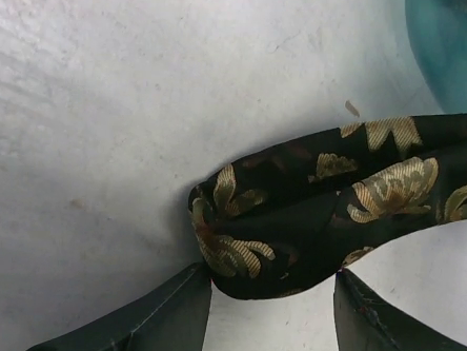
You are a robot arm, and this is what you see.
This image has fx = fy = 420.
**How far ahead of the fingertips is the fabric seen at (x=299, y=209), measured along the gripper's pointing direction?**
0.007 meters

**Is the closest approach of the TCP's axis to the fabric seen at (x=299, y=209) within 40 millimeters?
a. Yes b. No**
a

